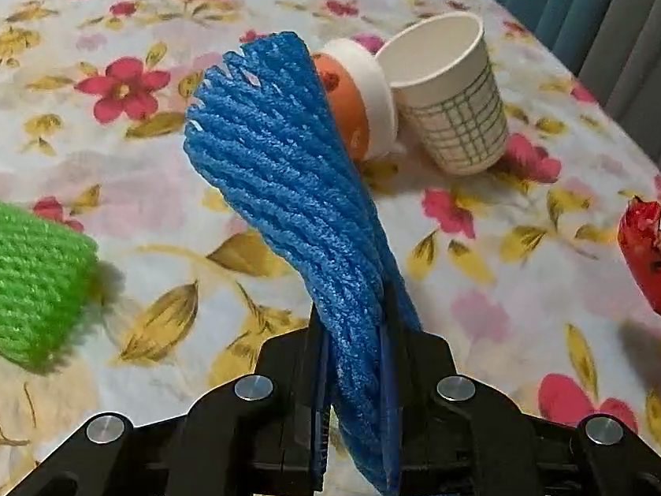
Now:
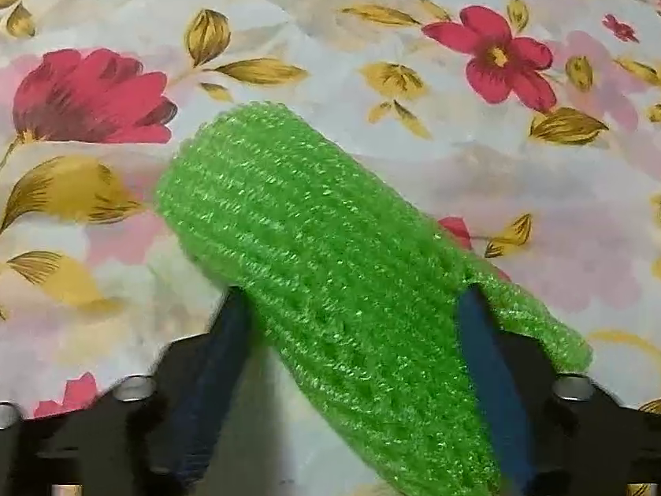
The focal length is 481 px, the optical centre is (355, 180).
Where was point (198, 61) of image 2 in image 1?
out of view
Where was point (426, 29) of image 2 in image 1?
[77, 85]
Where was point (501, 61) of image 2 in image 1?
[124, 93]
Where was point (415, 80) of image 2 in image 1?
[56, 121]
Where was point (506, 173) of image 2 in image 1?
[97, 165]
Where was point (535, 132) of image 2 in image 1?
[130, 134]
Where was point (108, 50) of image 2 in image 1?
out of view
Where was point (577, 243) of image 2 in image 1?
[138, 196]
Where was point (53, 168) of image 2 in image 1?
out of view
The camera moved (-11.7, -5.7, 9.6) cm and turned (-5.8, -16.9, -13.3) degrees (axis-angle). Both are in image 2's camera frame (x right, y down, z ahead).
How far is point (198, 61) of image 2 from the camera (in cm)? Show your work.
Same point in image 1: out of view, so can't triangulate
Depth by eye ~ 19.2 cm
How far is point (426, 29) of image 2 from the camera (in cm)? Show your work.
Same point in image 1: (77, 85)
Lens distortion: too large to triangulate
Depth by eye ~ 23.0 cm
